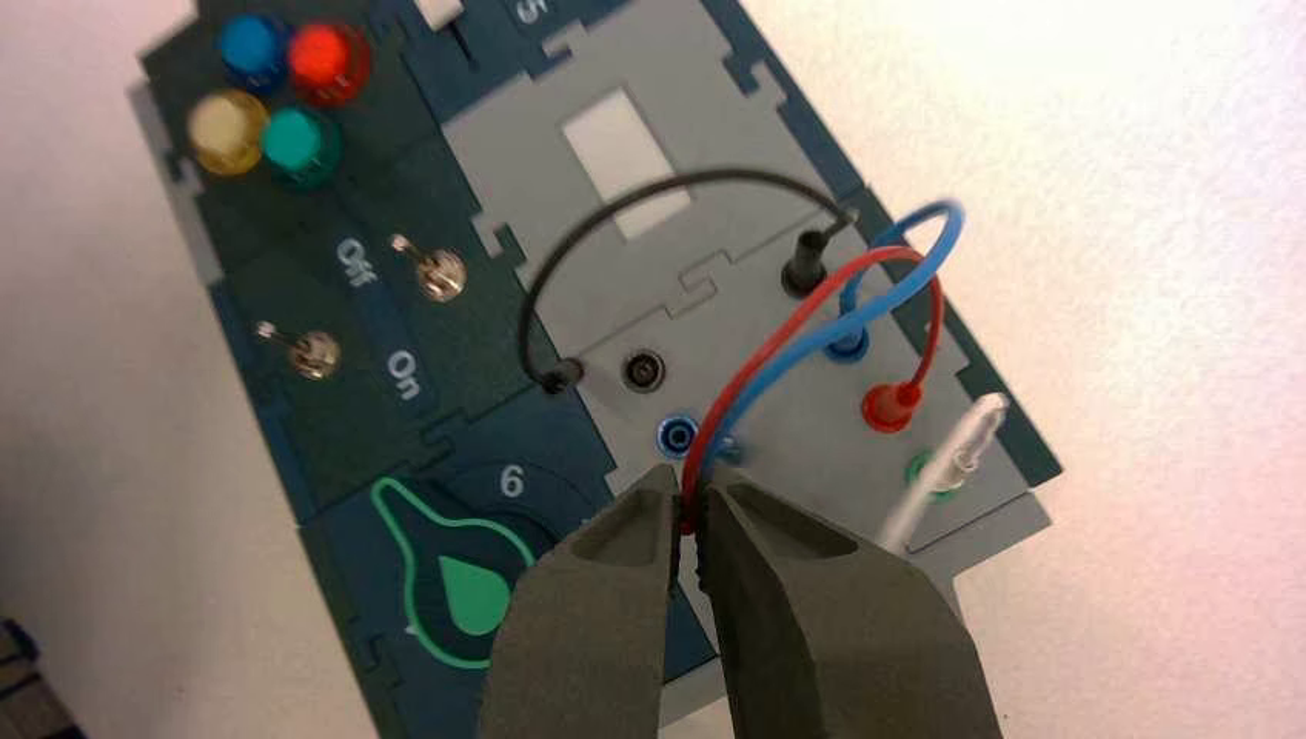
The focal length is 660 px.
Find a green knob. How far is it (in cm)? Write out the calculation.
Position in the image: (299, 143)
Opposite edges: (265, 128), (337, 164)
Size in the image = √((337 - 265)² + (164 - 128)²) = 80 px
Physical size ≈ 2.8 cm
Distance = focal length × physical size / size in the image = 660 × 2.8 / 80 = 23.1 cm
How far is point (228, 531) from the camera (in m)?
0.32
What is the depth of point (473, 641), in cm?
17.9
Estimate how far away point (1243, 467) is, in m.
0.24
